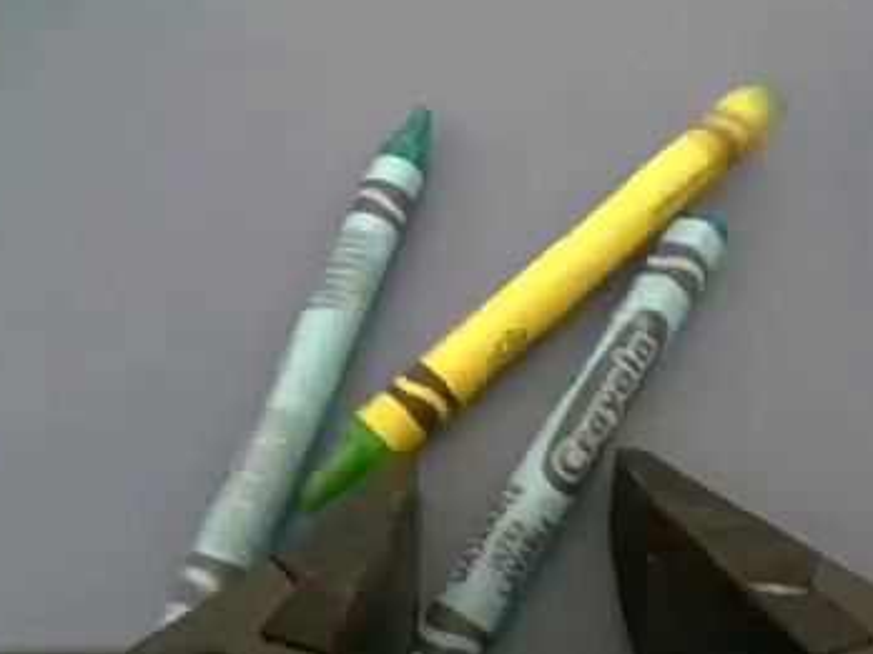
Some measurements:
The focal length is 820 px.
If this image were a map with north pointing up, which of the yellow crayon @ (x=540, y=286) or the blue-green crayon @ (x=560, y=442) would lie further north?
a. the blue-green crayon
b. the yellow crayon
b.
Scanning this photo from top to bottom, which do you reach first, the yellow crayon @ (x=540, y=286) or the blue-green crayon @ (x=560, y=442)?
a. the yellow crayon
b. the blue-green crayon
a.
